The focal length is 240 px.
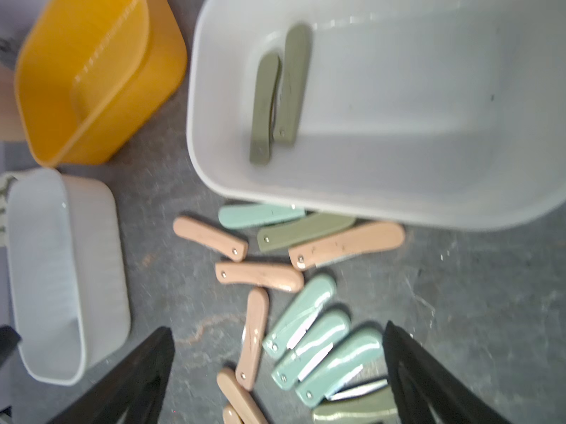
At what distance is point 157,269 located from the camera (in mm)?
303

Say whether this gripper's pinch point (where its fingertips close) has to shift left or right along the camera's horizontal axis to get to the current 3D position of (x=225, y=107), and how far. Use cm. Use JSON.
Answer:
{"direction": "left", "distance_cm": 5.4}

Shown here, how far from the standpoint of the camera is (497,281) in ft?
0.583

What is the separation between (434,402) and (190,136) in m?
0.206

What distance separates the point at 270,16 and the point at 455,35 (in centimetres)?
15.2

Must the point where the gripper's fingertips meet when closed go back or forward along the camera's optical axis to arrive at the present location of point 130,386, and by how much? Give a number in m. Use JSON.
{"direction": "back", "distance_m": 0.024}

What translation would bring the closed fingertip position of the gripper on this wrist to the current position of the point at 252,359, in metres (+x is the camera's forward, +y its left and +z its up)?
(0.149, 0.029, -0.092)

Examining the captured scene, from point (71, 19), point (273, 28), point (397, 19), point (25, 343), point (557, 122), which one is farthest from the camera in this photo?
point (25, 343)

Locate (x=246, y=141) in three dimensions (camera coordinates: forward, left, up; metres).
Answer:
(0.252, 0.040, 0.070)

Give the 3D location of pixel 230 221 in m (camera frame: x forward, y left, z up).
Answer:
(0.251, 0.056, -0.009)

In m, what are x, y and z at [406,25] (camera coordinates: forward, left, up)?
(0.193, -0.100, 0.140)

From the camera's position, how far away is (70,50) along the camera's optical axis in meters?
0.308

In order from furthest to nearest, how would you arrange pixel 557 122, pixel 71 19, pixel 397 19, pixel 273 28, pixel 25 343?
pixel 25 343
pixel 71 19
pixel 273 28
pixel 397 19
pixel 557 122

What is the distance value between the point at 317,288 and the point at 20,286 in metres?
0.418

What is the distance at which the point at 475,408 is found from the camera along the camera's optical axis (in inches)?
2.49

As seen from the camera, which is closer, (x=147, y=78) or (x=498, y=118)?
(x=498, y=118)

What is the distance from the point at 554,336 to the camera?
16.7 cm

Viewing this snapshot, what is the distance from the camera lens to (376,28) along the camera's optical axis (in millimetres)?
201

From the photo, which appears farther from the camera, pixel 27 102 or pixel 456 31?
pixel 27 102

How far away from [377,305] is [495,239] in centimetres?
9.7

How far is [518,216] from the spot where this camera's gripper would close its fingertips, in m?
0.132

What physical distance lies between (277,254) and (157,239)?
16.8cm

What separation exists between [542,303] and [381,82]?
0.617 feet

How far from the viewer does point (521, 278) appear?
173mm

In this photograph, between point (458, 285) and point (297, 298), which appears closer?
point (458, 285)

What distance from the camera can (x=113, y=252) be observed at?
1.017ft

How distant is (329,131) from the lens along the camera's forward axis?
0.218 metres
